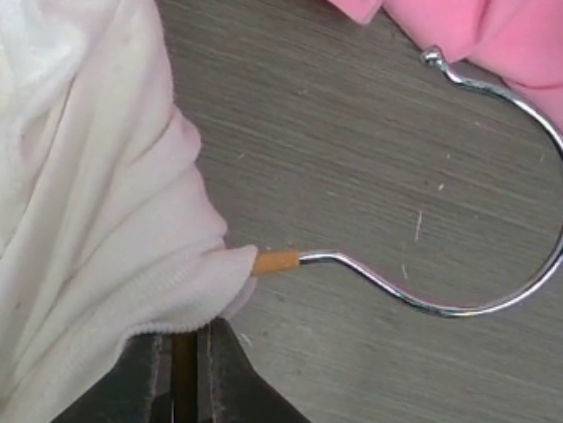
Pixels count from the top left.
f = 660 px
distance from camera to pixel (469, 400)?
38.3 cm
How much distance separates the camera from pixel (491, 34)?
36.3 cm
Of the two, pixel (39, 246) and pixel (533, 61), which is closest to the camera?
Pixel (39, 246)
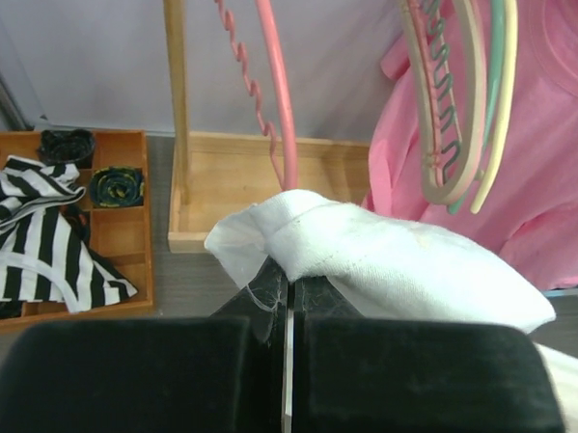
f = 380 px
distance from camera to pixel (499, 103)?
33.3 cm
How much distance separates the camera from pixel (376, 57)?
69.5 cm
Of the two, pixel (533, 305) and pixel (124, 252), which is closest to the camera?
Pixel (533, 305)
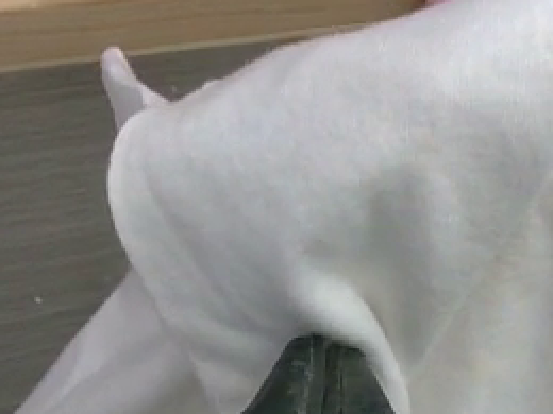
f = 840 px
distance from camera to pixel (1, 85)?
51.2 cm
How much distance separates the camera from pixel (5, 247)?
46.1 cm
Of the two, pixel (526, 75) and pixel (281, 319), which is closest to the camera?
Pixel (526, 75)
